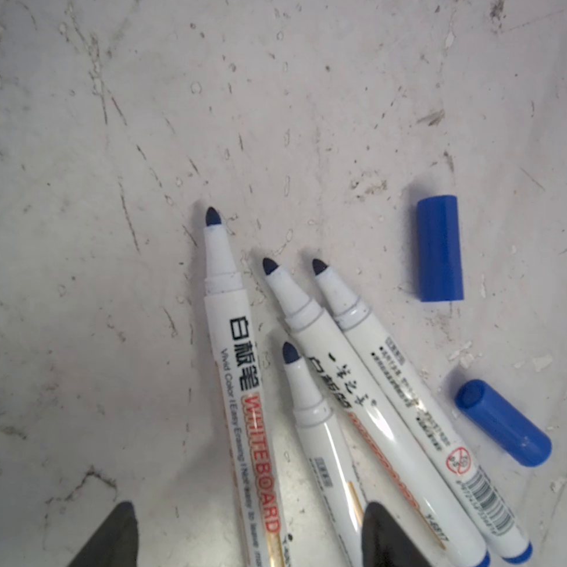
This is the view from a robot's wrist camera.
Q1. So, is the blue cap at x=482, y=403 currently right of my fingers?
A1. Yes

Q2. From the blue cap at x=482, y=403 to the white pen at x=385, y=360: what is the 3D move in camera-relative left/right, up/down and forward/back?
A2. Left by 3.8 cm, up by 1.6 cm, back by 1.1 cm

